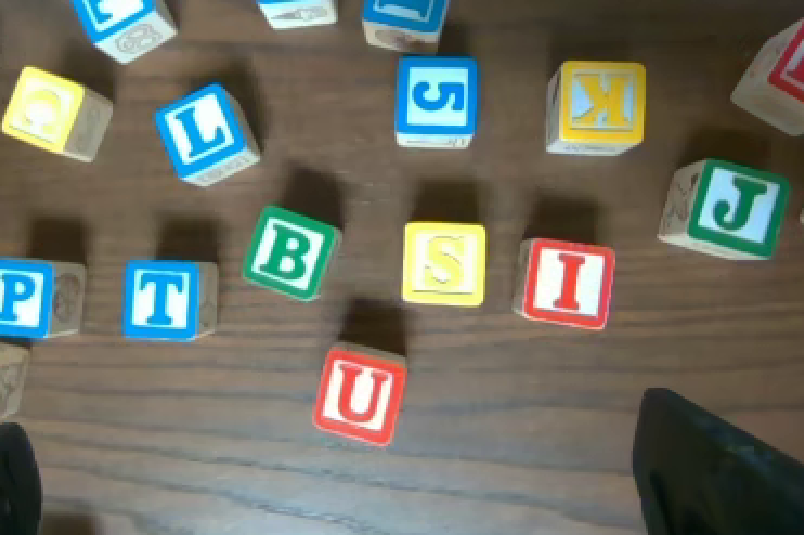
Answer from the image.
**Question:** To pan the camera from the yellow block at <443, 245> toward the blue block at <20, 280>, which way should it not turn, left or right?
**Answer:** right

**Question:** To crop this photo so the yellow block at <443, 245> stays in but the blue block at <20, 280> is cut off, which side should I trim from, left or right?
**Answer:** left

